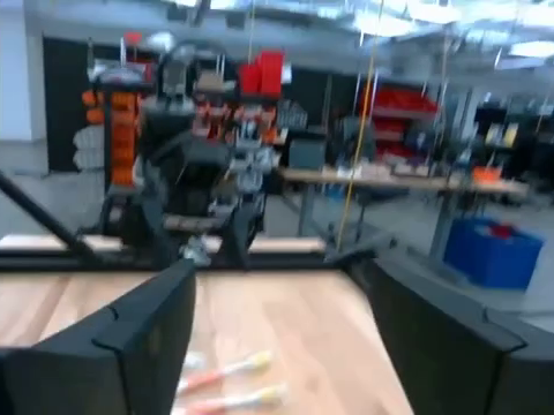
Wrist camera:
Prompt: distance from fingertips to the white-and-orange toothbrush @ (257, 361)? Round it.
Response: About 43 cm

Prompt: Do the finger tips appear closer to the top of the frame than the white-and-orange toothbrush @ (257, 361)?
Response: Yes

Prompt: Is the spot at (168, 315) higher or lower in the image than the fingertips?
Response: Lower

